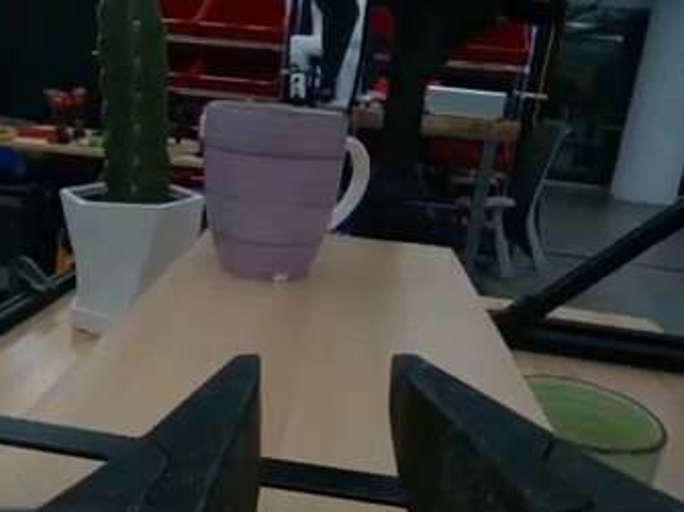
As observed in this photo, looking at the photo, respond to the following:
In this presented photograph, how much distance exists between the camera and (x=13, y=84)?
387.6 centimetres

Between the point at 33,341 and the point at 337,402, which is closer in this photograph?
the point at 337,402

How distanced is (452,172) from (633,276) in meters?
1.366

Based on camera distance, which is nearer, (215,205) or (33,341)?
(215,205)

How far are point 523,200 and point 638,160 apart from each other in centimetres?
250.9

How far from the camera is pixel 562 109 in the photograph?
5.216 m

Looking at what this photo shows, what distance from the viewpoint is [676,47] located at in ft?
16.602

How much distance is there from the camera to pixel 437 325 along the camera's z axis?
369 millimetres

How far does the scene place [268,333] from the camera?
31.9cm

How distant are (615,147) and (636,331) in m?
4.847

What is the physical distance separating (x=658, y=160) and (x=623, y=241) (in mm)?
4916

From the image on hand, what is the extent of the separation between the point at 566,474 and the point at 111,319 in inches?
25.23

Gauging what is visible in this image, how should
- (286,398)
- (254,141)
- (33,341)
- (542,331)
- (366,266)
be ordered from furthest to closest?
1. (542,331)
2. (33,341)
3. (366,266)
4. (254,141)
5. (286,398)

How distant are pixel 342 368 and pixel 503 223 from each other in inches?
116.11

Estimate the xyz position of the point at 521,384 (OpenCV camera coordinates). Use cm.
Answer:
(8.1, 5.9, 30.9)

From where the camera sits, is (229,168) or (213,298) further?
(229,168)

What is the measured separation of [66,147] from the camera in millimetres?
3077

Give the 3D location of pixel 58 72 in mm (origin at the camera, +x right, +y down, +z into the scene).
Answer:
(-1713, -1108, 3857)

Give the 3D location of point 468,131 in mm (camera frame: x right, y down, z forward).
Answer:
(488, -487, 2676)

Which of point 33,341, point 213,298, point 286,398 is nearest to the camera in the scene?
point 286,398

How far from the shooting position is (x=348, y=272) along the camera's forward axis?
0.446 m

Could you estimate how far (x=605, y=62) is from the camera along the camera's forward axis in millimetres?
5150

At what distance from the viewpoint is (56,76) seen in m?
3.859
